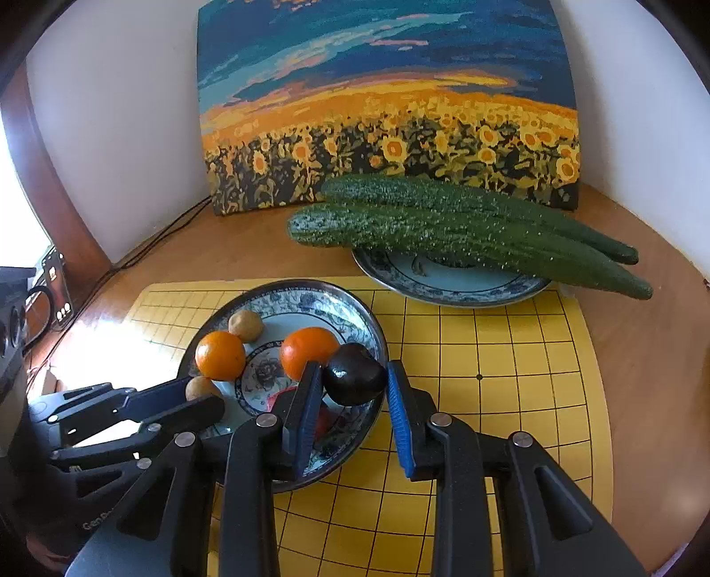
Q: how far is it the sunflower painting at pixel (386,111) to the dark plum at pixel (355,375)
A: That's roughly 27.1 centimetres.
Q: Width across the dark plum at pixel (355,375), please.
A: Around 2.6 centimetres, I'd say.
